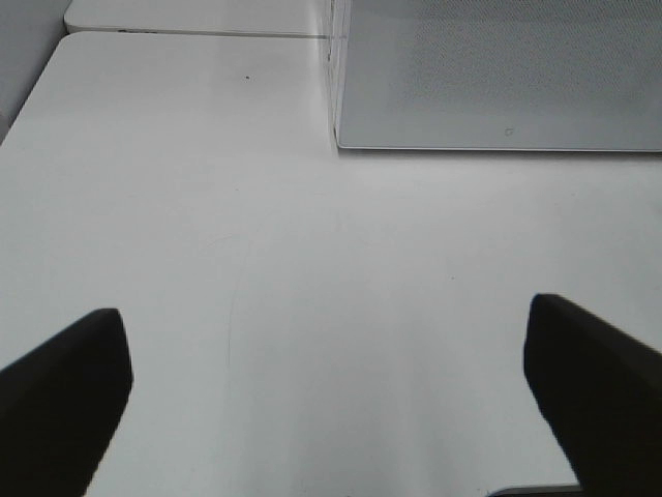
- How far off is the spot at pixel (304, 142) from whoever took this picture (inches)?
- Looks like 21.5 in.
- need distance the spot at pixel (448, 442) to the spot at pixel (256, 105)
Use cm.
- It's about 40.8 cm.
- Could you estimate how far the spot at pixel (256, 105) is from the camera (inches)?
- About 23.1 in from the camera.
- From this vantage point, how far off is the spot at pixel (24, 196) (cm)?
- 47.6 cm.
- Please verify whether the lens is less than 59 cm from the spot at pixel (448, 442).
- yes
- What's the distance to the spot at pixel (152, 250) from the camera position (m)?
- The camera is 0.440 m from the spot at pixel (152, 250).
